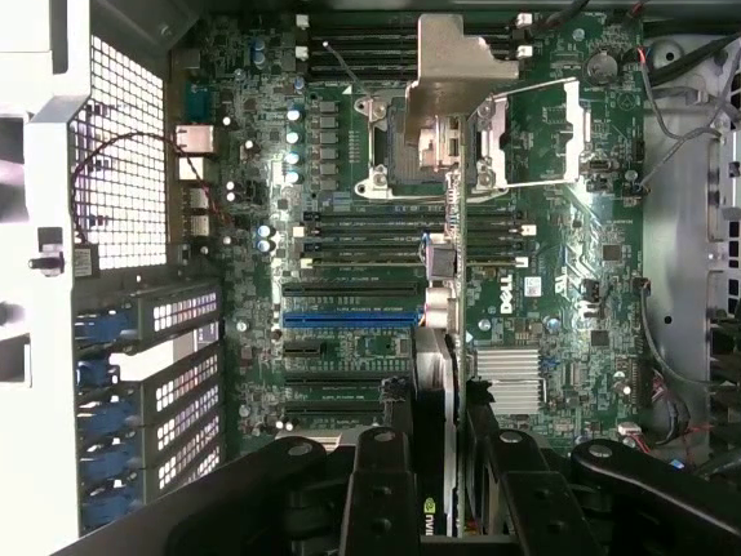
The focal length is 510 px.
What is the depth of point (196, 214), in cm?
33.3
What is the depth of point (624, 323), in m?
0.342
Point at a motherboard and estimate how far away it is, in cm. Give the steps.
Pixel: (329, 219)
Opposite edges: (194, 235), (640, 230)
Apparent size = sqrt((640 - 194)**2 + (235 - 230)**2) = 446 px
Actual size ~ 29.8 cm
Depth = focal length * actual size / apparent size = 510 * 29.8 / 446 = 34.1 cm
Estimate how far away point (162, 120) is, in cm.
30.3
